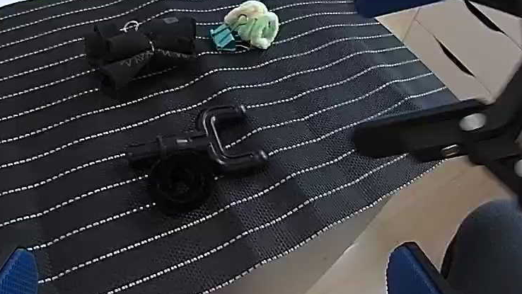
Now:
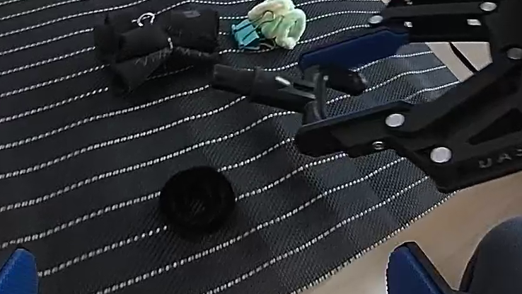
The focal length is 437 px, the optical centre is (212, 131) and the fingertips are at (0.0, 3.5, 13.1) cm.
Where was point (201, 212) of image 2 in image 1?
[184, 193]
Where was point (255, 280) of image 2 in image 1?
[229, 250]
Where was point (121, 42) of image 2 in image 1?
[107, 46]
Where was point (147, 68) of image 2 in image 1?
[132, 69]
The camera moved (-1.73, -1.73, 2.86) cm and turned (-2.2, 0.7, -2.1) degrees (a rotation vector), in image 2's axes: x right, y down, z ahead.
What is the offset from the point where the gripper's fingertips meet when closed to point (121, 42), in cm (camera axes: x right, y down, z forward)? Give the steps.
In image 1: (107, 46)
Lens distortion: small
With the camera's turn undone = (107, 46) rotated by (2.2, -0.7, 2.1) degrees = (104, 24)
Disparity in y = 24 - 42 = -18 px
Pixels from centre = 24 - 131 = -107 px
Depth = (focal length * move down - pixels from centre * move ahead) / disparity = (437 * (-1.73) - (-107) * 2.86) / (-18) = (-756.01 - (-306.02)) / (-18) = -449.99 / (-18) = 25.0 cm
Right of the camera: about -5.4 cm
Down from the camera: about -5.3 cm
Offset = (right, down, depth) - fingertips = (-5.4, -5.3, 25.0) - (0.0, 3.5, 13.1) = (-5.4, -8.8, 11.9) cm
Between the fingers? no
